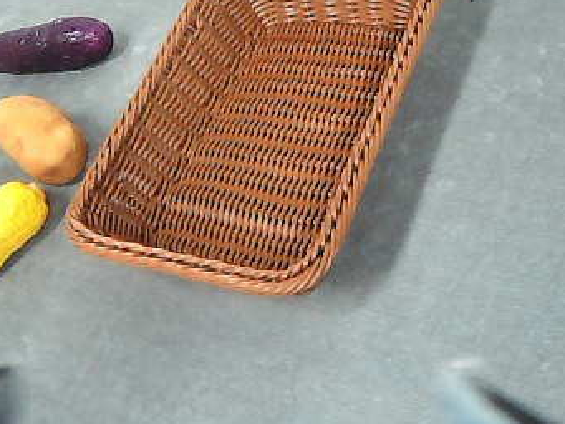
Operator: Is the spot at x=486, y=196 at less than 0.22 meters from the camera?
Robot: no
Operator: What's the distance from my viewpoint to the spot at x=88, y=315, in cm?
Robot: Roughly 52.0 centimeters.
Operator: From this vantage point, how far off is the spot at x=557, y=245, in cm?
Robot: I'd say 45.1 centimeters.
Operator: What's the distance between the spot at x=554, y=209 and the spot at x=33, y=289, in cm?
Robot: They're about 36.5 centimeters apart.
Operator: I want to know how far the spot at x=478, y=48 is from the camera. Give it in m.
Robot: The camera is 0.555 meters from the spot at x=478, y=48.
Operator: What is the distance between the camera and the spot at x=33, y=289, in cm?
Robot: Roughly 54.8 centimeters from the viewpoint.
